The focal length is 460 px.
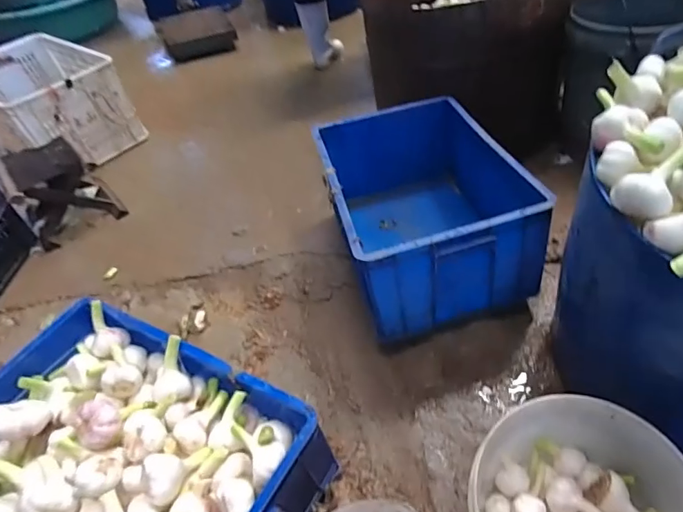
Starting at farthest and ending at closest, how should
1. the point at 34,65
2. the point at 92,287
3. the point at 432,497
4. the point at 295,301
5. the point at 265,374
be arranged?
the point at 34,65, the point at 92,287, the point at 295,301, the point at 265,374, the point at 432,497

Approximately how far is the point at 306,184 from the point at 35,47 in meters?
1.28

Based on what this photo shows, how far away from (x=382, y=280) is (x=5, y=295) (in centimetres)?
103.7

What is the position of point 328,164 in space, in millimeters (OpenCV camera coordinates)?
(-23, -186, 954)

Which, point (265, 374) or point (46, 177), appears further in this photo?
point (46, 177)

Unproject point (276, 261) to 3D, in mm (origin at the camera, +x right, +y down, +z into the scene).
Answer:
(-151, 14, 1151)

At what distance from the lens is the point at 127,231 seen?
140.5 cm

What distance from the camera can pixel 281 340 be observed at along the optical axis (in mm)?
1015

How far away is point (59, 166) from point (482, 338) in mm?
1283

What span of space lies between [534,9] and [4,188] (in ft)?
4.72

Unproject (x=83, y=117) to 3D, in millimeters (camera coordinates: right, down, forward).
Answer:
(-845, -459, 1643)

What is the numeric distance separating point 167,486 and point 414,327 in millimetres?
462

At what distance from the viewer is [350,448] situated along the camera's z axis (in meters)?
0.82

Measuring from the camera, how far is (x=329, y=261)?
3.631 feet

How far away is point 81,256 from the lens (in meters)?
1.37

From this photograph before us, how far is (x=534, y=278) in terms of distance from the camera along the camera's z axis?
854 millimetres

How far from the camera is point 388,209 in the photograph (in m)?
1.18

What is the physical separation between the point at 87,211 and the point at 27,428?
91.0cm

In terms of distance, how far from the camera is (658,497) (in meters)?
0.53

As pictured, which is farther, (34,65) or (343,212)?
(34,65)

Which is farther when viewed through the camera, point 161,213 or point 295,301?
point 161,213

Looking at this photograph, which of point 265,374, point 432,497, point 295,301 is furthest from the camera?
point 295,301

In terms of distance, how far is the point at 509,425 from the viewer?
1.841ft
